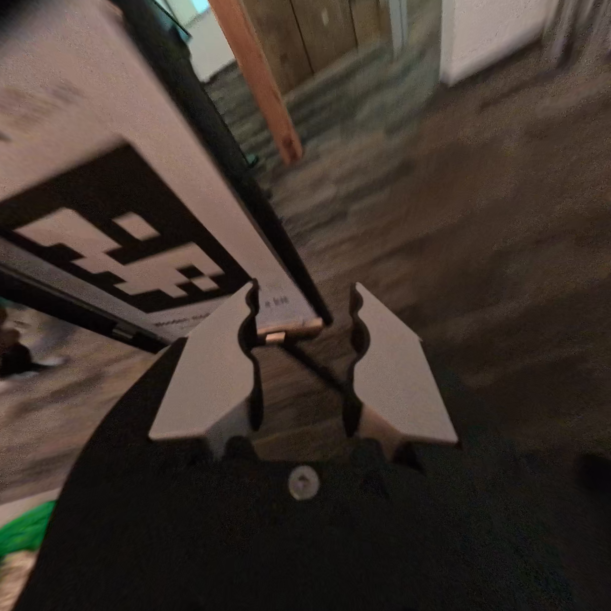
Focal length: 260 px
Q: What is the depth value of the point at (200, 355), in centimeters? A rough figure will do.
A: Around 8 centimeters.
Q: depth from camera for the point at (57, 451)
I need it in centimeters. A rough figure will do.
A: Around 164 centimeters.
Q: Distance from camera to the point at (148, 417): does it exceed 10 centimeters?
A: No.
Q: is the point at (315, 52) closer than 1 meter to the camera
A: No.
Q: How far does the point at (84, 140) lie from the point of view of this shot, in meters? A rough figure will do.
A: Around 0.14 meters.
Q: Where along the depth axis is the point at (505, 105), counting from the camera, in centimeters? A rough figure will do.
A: Around 162 centimeters.
